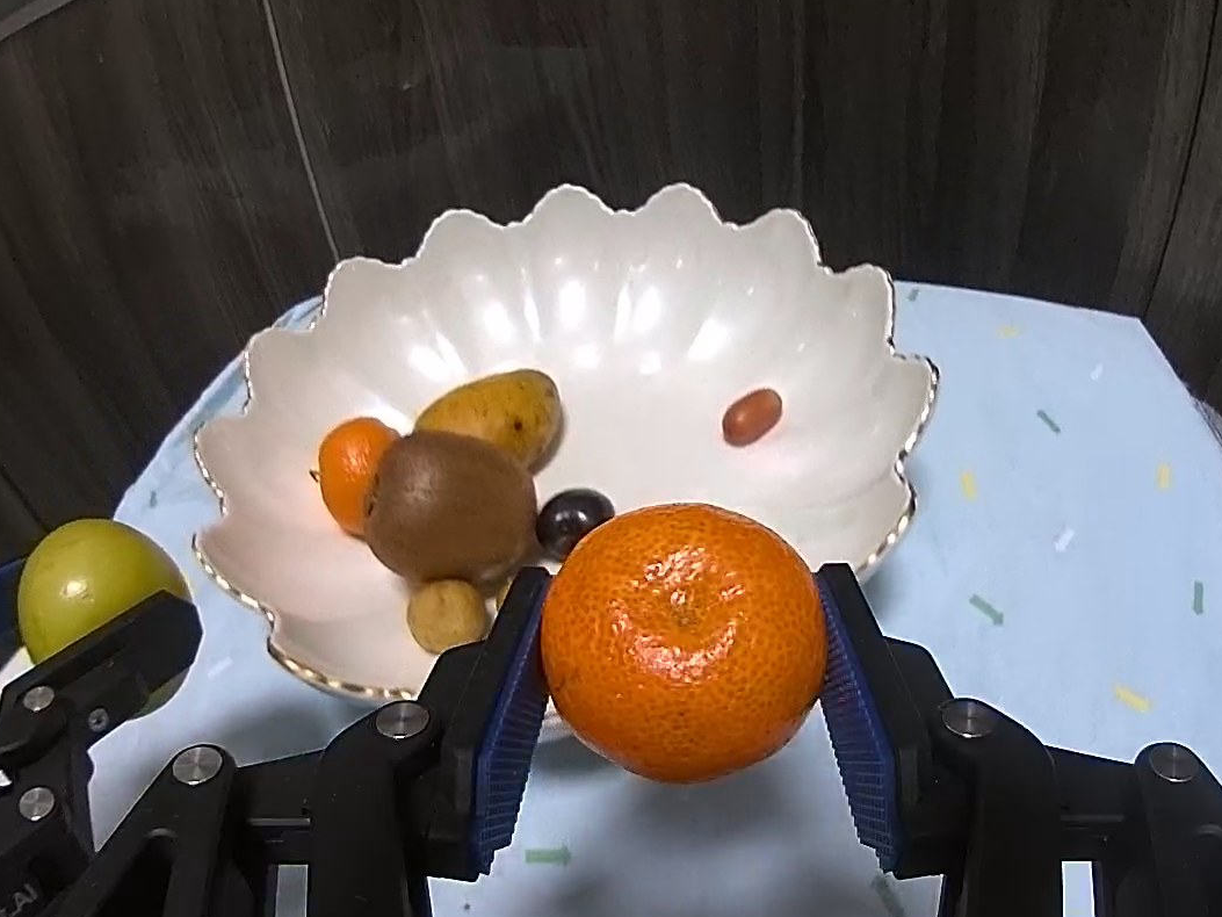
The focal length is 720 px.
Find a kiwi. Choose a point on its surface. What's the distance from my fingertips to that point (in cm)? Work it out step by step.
Where the fingertips would meet: pixel (685, 596), depth ≈ 12.9 cm
Kiwi: pixel (454, 505), depth ≈ 22.4 cm
Ahead = object depth − fingertip depth = 22.4 − 12.9 = 9.5 cm
Right of the fingertips ≈ -7.5 cm
Down from the fingertips ≈ -0.2 cm
Straight-line distance = √(ahead² + right² + down²) = √(9.5² + (-7.5)² + (-0.2)²) = 12.1 cm
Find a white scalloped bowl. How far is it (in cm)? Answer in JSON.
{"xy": [660, 311], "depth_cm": 35.3}
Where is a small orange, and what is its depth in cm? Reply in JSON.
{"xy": [680, 620], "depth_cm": 9.4}
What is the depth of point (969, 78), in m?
0.443
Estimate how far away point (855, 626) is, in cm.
9.5
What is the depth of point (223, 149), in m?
0.415
